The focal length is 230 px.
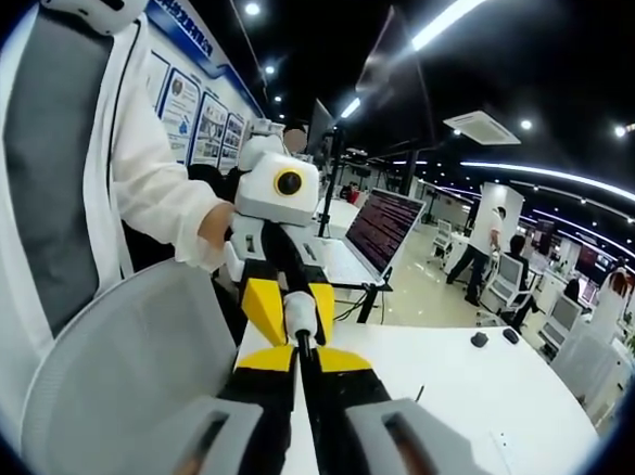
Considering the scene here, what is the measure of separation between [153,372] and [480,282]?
385.0 centimetres

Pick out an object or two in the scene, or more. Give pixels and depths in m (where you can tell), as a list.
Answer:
- gland (299, 312): 0.137 m
- cable (304, 339)

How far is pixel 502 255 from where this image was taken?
6.798 feet

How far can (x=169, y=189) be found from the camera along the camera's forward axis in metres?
0.27

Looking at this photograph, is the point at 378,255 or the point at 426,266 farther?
the point at 426,266

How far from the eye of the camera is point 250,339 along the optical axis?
47.8cm

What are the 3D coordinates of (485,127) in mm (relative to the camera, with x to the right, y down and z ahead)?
(2234, -1473, 2152)

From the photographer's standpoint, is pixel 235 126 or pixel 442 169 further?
pixel 442 169

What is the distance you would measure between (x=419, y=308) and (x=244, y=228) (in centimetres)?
268.0

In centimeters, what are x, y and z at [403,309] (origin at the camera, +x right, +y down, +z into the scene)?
(95.8, 79.2, 232.7)

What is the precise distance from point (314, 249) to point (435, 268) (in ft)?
14.82

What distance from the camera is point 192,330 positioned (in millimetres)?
321

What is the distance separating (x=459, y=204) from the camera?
16.162ft

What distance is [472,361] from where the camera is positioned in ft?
1.70

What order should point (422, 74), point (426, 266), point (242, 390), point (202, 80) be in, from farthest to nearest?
point (426, 266) → point (202, 80) → point (422, 74) → point (242, 390)

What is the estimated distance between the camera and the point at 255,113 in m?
3.84

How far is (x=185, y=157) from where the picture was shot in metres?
2.02

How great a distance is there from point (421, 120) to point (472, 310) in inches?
125.51
